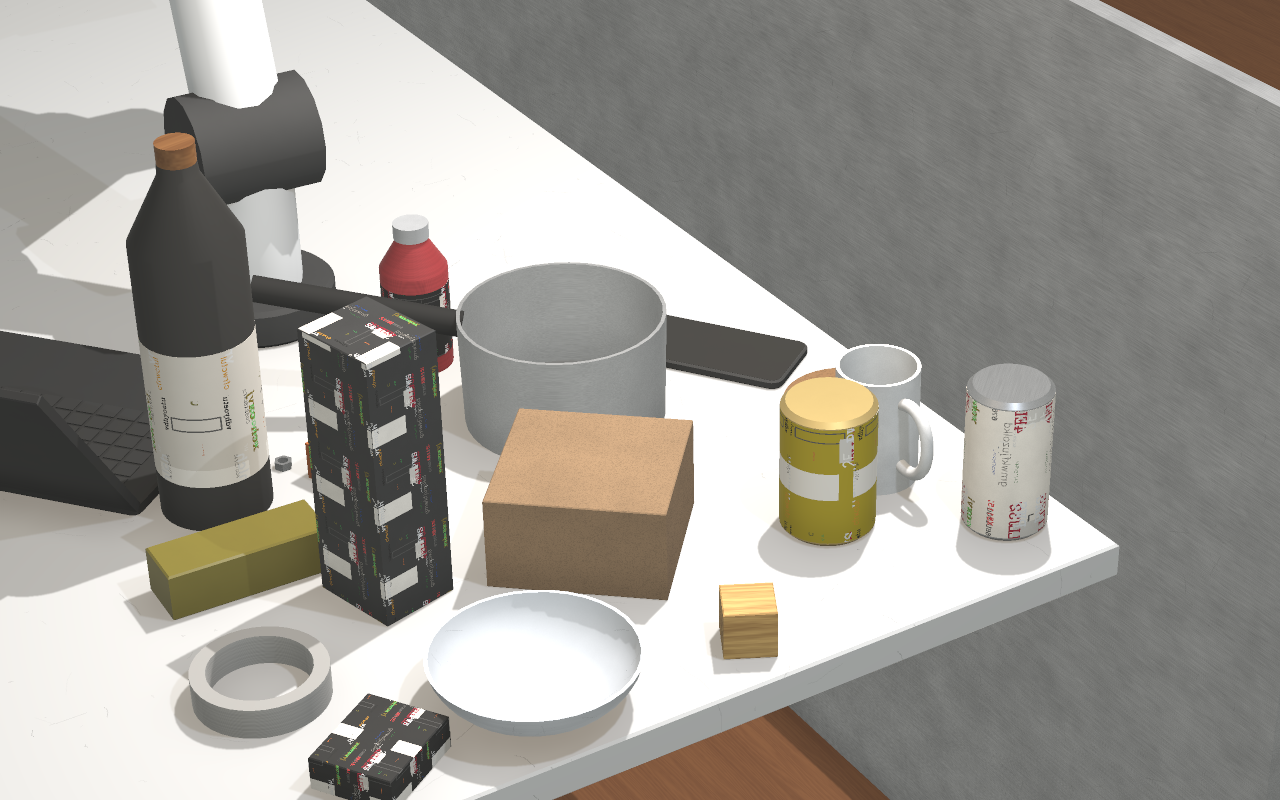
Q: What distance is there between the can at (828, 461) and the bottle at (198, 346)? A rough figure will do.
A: ~0.5 m
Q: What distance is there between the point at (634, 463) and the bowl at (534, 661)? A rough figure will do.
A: ~0.2 m
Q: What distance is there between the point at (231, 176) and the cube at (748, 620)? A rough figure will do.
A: ~0.6 m
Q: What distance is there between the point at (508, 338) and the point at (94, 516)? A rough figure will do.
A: ~0.4 m
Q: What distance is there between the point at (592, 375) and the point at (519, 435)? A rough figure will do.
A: ~0.1 m
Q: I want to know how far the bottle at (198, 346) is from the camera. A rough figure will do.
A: ~2.0 m
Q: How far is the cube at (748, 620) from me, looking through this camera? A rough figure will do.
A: ~1.9 m
